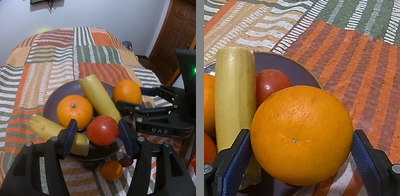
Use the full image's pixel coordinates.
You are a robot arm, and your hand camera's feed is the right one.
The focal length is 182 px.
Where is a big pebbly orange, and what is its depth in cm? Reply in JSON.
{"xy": [302, 135], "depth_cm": 9.3}
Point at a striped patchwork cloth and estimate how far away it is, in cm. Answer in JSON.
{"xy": [379, 76], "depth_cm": 19.5}
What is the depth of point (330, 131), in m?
0.10
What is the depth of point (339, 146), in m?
0.10
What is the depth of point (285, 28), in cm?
26.6
